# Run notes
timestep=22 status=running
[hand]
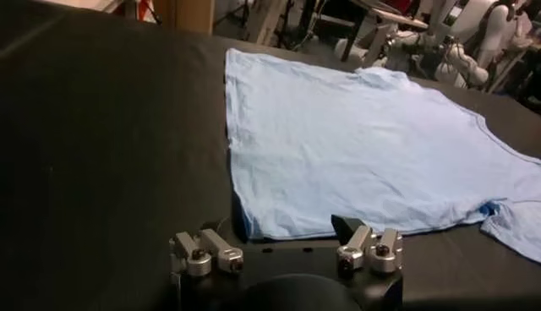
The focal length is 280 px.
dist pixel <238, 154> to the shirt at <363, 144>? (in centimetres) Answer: 20.1 cm
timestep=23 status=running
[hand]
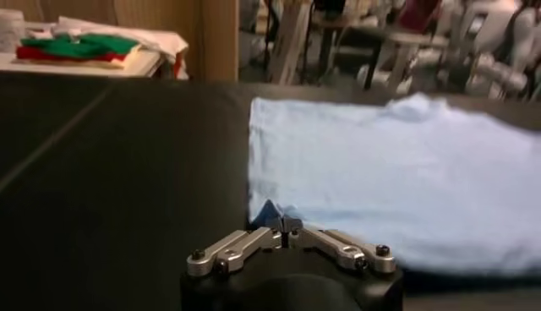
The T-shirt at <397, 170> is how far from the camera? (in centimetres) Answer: 41.2 cm
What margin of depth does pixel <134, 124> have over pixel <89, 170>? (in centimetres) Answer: 10.8 cm
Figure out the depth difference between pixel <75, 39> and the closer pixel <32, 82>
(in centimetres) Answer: 14.8 cm
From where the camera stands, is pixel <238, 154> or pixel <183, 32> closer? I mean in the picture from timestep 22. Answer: Pixel <238, 154>
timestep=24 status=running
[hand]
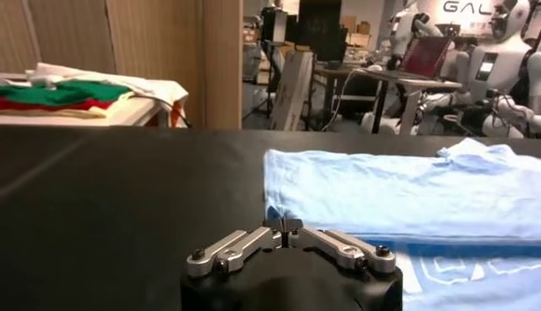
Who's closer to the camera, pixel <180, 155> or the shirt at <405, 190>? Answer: The shirt at <405, 190>
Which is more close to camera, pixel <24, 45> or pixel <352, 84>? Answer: Pixel <24, 45>
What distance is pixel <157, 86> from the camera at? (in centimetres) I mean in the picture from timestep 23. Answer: 60.9 cm
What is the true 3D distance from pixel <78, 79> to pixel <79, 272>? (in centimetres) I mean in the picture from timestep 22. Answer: 29.5 cm
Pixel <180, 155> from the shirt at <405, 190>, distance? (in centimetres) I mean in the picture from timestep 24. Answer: 32.2 cm
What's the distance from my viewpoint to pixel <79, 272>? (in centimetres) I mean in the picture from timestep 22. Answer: 20.3 cm
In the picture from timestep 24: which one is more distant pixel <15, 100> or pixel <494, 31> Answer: Pixel <494, 31>
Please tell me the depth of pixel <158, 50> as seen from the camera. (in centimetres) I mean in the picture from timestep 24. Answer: 158.1 cm
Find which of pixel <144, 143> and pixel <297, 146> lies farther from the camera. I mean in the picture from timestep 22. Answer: Pixel <297, 146>
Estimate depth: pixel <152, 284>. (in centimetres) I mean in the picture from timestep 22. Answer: 20.8 cm
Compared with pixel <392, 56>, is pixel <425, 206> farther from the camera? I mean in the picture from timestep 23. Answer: No
